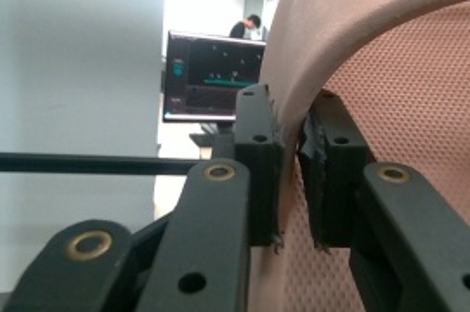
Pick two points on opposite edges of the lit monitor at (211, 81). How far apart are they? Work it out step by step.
True size: about 33.9 cm
Endpoints: (208, 120), (216, 37)
Apparent size = sqrt((216 - 208)^2 + (120 - 37)^2) = 83 px
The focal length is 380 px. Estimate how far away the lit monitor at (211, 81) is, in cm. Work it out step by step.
Distance = focal length * true size / apparent size = 380 * 33.9 / 83 = 155.2 cm
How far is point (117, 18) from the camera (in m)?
1.373
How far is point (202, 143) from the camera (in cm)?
142.8
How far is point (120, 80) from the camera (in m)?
1.419
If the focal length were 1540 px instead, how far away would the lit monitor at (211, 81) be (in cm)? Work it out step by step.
Distance = focal length * true size / apparent size = 1540 * 33.9 / 83 = 629.0 cm
